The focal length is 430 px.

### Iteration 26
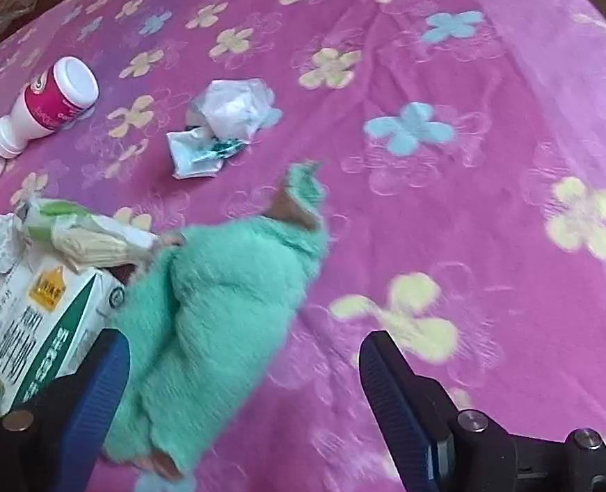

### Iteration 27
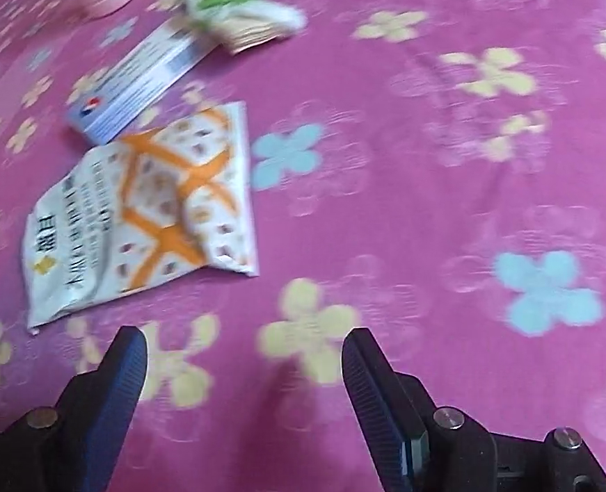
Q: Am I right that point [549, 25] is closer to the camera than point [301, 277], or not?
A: No
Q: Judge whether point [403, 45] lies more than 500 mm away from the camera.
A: No
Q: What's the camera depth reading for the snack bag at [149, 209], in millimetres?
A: Roughly 183 mm
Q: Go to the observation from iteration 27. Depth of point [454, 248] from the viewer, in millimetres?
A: Roughly 155 mm
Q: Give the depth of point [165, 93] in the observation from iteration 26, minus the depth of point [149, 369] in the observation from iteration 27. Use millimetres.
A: 122 mm
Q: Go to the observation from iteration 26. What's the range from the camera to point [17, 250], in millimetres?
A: Roughly 212 mm
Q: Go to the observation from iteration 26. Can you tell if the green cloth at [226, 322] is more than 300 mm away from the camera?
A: No
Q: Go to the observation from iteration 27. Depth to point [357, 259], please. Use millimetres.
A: Roughly 165 mm
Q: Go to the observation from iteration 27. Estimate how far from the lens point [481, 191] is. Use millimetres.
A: Roughly 163 mm
